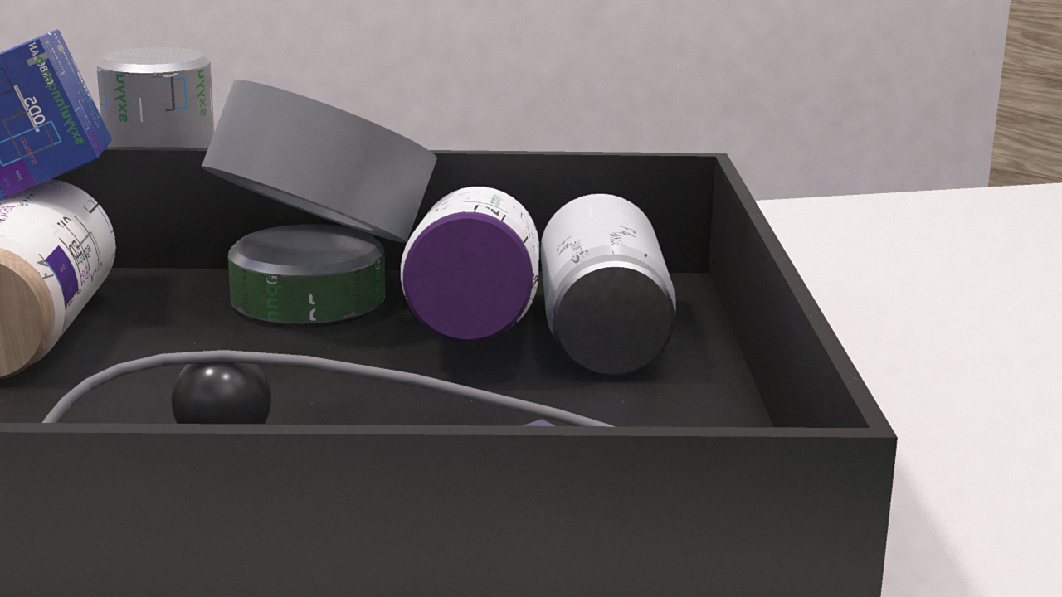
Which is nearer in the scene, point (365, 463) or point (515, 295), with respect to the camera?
point (365, 463)

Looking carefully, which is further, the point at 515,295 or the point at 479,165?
the point at 479,165

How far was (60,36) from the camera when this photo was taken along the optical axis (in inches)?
31.92

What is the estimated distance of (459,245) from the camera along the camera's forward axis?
0.708 meters

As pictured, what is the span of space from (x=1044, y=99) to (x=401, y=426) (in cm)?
253.7

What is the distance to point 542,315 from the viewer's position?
2.707 ft

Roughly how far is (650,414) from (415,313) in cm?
12.1

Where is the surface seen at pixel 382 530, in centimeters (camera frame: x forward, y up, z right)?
(51.4, -7.9, -5.1)

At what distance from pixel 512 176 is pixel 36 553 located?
1.402 ft

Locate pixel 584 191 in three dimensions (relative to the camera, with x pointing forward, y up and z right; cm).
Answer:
(88.2, 6.3, 3.1)

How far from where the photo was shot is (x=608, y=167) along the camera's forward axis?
0.877 m

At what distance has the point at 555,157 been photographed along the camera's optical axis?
874 millimetres

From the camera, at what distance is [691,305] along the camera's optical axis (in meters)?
0.844

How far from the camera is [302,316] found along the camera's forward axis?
794 mm

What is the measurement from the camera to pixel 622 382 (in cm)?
73.6

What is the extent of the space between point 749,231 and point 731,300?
0.066 m

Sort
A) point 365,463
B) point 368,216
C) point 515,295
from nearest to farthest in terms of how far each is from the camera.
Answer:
point 365,463, point 515,295, point 368,216
